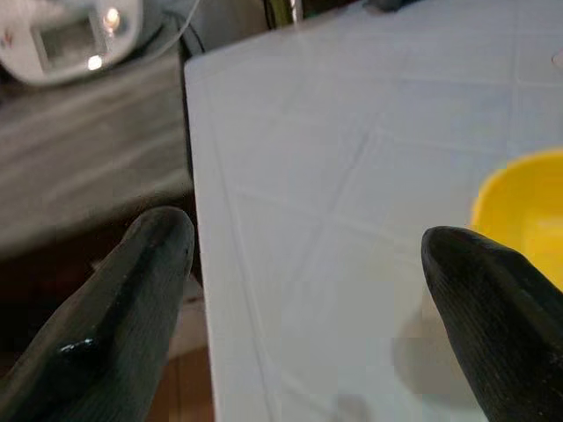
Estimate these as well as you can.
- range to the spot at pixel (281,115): 41 cm
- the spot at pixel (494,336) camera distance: 7 cm
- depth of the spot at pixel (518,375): 6 cm
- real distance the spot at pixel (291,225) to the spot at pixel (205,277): 8 cm
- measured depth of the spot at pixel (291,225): 28 cm
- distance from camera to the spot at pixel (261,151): 36 cm
